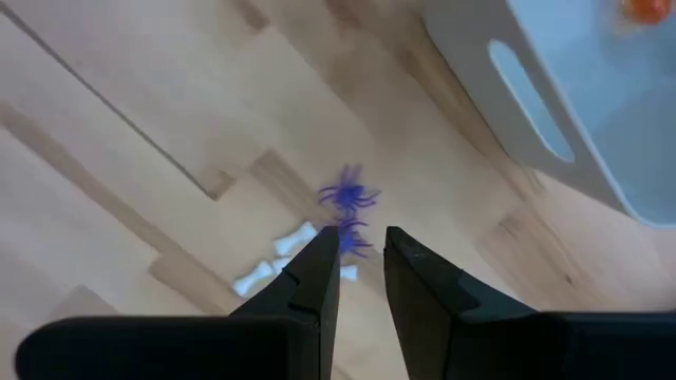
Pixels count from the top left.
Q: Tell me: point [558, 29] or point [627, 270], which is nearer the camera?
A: Point [558, 29] is nearer the lens.
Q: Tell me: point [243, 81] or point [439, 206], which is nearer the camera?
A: Point [243, 81] is nearer the lens.
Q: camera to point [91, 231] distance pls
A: About 7 inches.
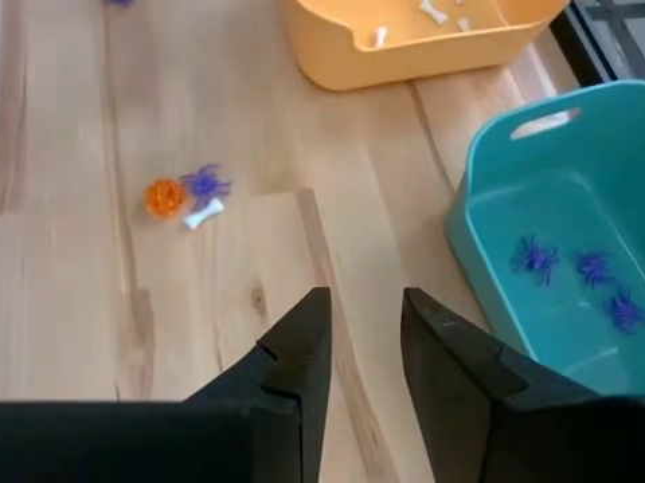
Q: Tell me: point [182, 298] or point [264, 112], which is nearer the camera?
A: Point [182, 298] is nearer the lens.
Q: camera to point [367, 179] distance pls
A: About 12 inches.
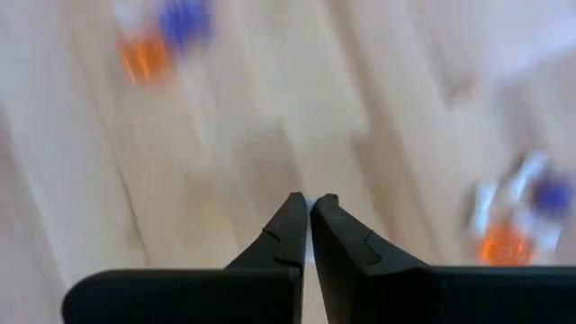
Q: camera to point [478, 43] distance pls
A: About 6 inches.
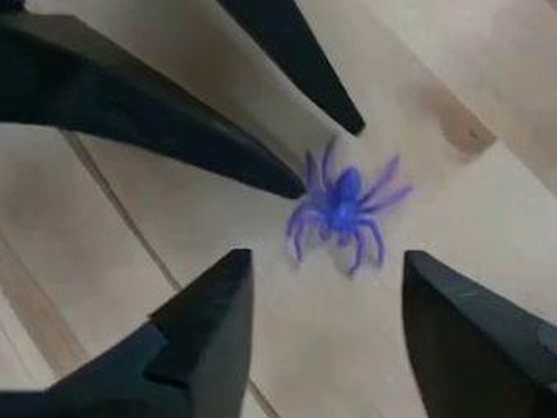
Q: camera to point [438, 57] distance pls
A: About 5 inches.
